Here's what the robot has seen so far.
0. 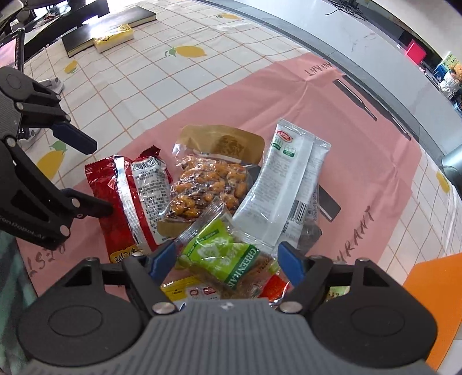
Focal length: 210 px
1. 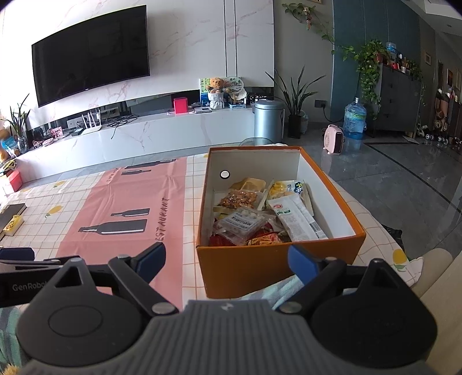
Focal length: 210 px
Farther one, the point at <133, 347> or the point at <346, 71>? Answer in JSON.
{"estimate": "point at <346, 71>"}
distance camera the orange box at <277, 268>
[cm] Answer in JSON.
{"estimate_cm": 25.4}
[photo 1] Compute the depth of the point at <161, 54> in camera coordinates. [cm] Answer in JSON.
{"estimate_cm": 158.1}
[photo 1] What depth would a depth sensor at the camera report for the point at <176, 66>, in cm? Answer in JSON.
{"estimate_cm": 168.4}
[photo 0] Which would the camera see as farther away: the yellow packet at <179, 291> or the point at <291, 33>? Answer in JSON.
{"estimate": "point at <291, 33>"}
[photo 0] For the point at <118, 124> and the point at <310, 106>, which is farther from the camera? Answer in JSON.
{"estimate": "point at <310, 106>"}
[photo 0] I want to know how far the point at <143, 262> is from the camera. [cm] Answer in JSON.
{"estimate_cm": 9.4}
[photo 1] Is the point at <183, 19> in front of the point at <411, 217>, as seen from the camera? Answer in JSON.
{"estimate": false}
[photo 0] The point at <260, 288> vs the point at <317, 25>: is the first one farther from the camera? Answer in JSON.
{"estimate": false}
